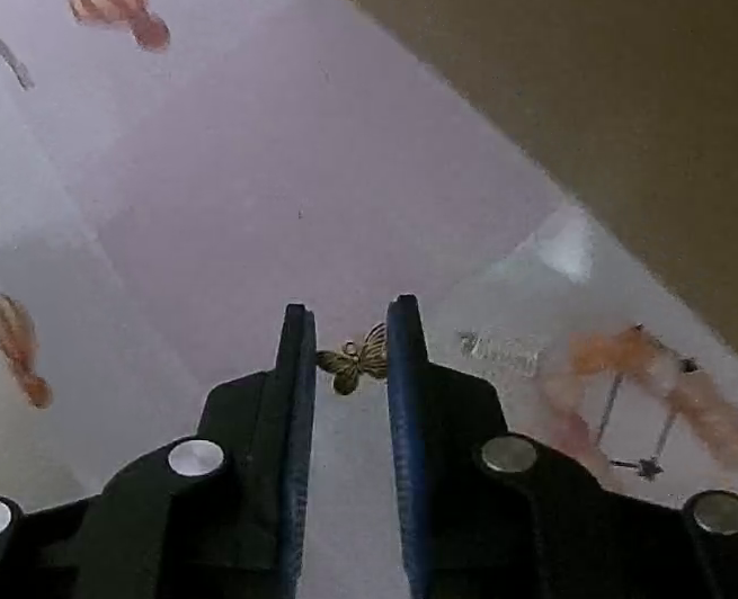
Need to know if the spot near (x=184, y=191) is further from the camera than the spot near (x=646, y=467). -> Yes
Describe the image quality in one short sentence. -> The image is somewhat dim, soft and grainy.
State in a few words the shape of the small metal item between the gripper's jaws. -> A butterfly
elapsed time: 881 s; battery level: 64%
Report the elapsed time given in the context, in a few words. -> 881 s
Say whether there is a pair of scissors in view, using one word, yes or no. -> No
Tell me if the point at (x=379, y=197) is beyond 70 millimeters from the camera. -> Yes
